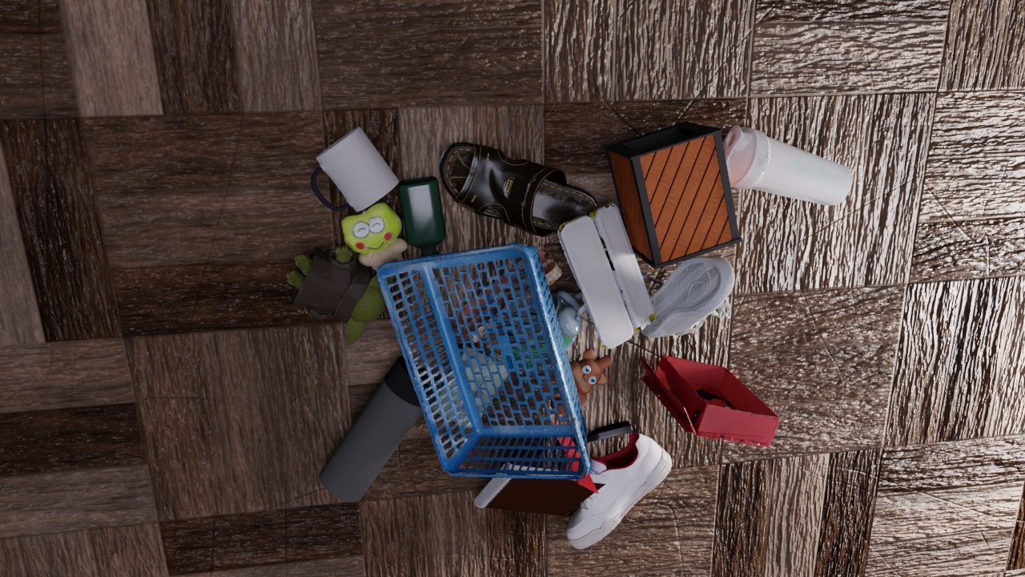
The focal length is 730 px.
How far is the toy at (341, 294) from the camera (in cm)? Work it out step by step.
Edges: (300, 254), (371, 321)
Actual size across the view ≈ 15.1 cm
Size in pixels = √((371 − 300)² + (321 − 254)²) = 98 px
Distance from the camera = focal length × actual size / size in pixels = 730 × 15.1 / 98 = 112.5 cm
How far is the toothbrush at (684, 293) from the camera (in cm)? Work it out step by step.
Edges: (652, 294), (727, 294)
Actual size across the view ≈ 12.7 cm
Size in pixels = 727 − 652 = 75 px
Distance from the camera = focal length × actual size / size in pixels = 730 × 12.7 / 75 = 123.6 cm
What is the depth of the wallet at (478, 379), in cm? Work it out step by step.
Edges: (490, 356), (445, 420)
Actual size across the view ≈ 13.0 cm
Size in pixels = √((490 − 445)² + (420 − 356)²) = 78 px
Distance from the camera = focal length × actual size / size in pixels = 730 × 13.0 / 78 = 121.7 cm
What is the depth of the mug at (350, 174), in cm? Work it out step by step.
Edges: (318, 198), (380, 153)
Actual size across the view ≈ 11.2 cm
Size in pixels = √((380 − 318)² + (198 − 153)²) = 77 px
Distance from the camera = focal length × actual size / size in pixels = 730 × 11.2 / 77 = 106.2 cm
